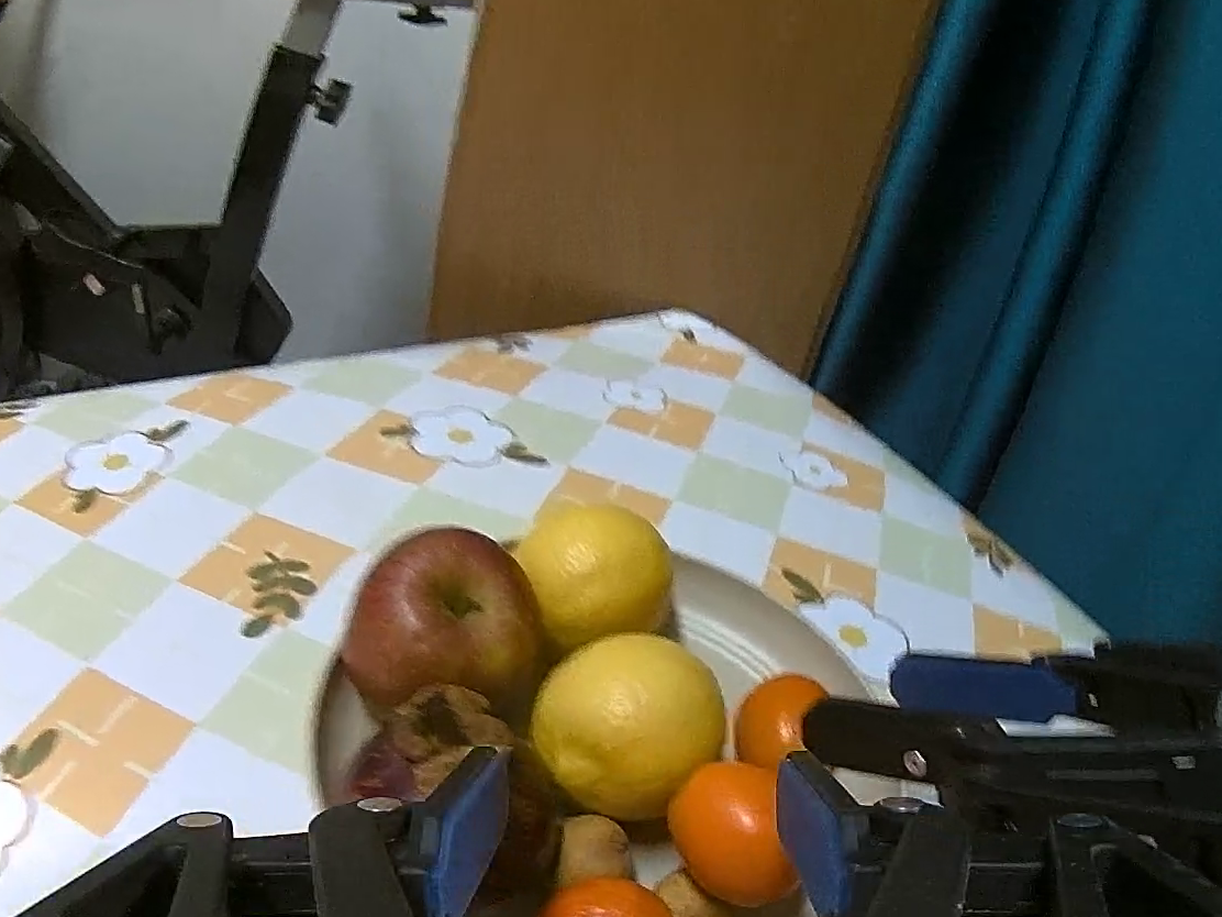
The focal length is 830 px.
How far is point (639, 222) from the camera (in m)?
0.584
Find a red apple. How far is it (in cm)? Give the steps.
Pixel: (448, 606)
Edges: (350, 617), (538, 622)
Span in the image = √((538 − 350)² + (622 − 617)²) = 188 px
Real span ≈ 5.8 cm
Distance from the camera = focal length × real span ÷ span in the image = 830 × 5.8 ÷ 188 = 25.6 cm
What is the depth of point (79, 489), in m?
0.321
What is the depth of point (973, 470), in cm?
60.1
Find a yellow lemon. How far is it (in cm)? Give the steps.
Pixel: (626, 715)
Edges: (564, 789), (691, 654)
Span in the image = √((691 − 564)² + (789 − 654)²) = 185 px
Real span ≈ 5.4 cm
Distance from the camera = focal length × real span ÷ span in the image = 830 × 5.4 ÷ 185 = 24.2 cm
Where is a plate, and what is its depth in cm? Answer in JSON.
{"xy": [748, 641], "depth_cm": 32.9}
